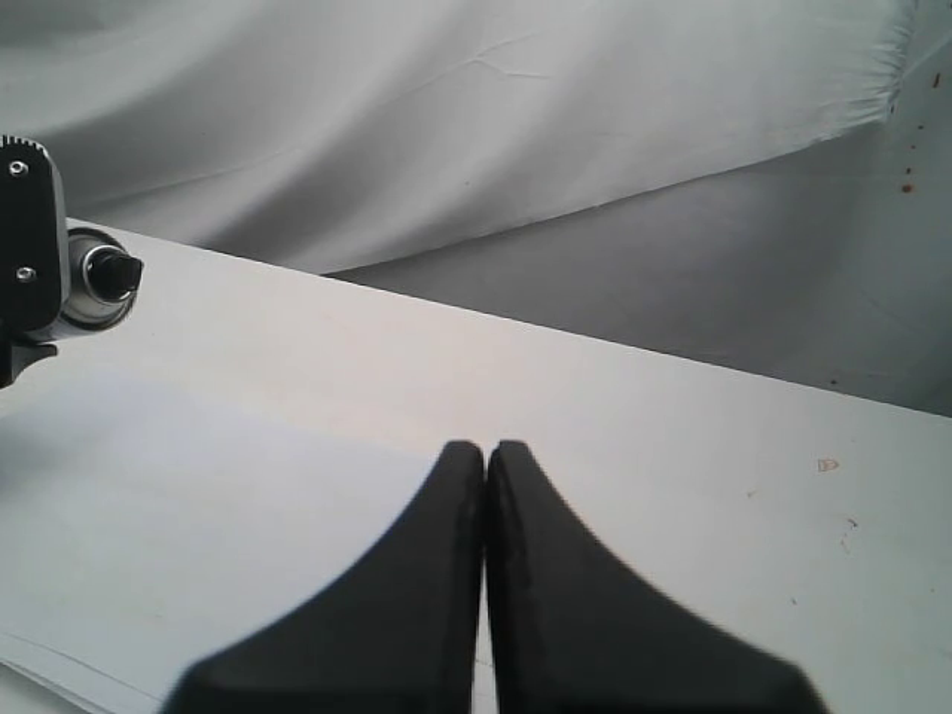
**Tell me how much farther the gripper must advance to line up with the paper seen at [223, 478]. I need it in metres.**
around 0.305m

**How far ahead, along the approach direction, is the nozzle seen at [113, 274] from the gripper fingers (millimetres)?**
around 276mm

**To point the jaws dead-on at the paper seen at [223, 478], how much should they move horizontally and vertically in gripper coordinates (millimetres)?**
left by 157mm and down by 181mm

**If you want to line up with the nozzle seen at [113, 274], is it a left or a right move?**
left

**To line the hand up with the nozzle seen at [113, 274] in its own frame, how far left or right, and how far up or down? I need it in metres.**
left by 0.189m and down by 0.038m

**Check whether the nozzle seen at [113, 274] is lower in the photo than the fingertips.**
no

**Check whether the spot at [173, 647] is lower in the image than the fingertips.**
yes

